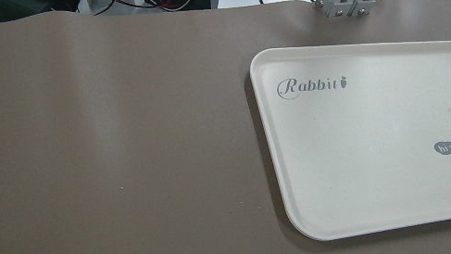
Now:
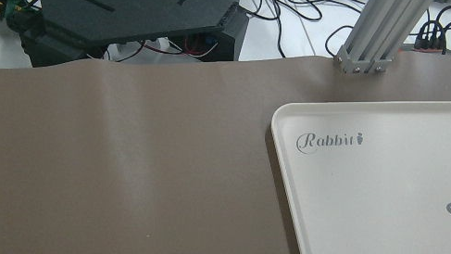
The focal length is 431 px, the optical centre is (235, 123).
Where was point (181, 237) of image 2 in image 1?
[158, 188]
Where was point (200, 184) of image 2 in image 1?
[177, 133]
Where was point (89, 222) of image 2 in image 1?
[60, 177]
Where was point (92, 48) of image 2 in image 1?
[56, 0]
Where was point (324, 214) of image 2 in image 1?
[307, 159]
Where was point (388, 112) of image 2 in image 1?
[372, 55]
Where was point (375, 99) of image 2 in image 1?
[359, 42]
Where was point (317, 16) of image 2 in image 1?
out of view
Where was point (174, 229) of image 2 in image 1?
[150, 179]
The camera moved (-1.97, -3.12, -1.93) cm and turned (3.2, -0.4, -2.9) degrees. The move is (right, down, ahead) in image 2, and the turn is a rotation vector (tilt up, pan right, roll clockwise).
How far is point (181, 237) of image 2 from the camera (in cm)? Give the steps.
Same point in image 1: (158, 188)
Lens distortion: small
Corrected for the turn = (158, 188) rotated by (-3.2, 0.4, 2.9) degrees = (157, 209)
Shift in y = 209 - 237 = -28 px
Pixels from centre = 209 - 123 = 86 px
Depth = (focal length · move down - pixels from centre · move ahead) / shift = (431 · (-3.12) - 86 · (-1.93)) / (-28) = (-1344.72 - (-165.98)) / (-28) = -1178.74 / (-28) = 42.1 cm
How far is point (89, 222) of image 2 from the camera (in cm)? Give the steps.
Same point in image 1: (60, 177)
Lens distortion: small
Corrected for the turn = (60, 177) rotated by (-3.2, 0.4, 2.9) degrees = (59, 193)
Shift in x = 59 - 89 = -30 px
Pixels from centre = 59 - 235 = -176 px
Depth = (focal length · move right - pixels from centre · move ahead) / shift = (431 · (-1.97) - (-176) · (-1.93)) / (-30) = (-849.07 - 339.68) / (-30) = -1188.75 / (-30) = 39.6 cm
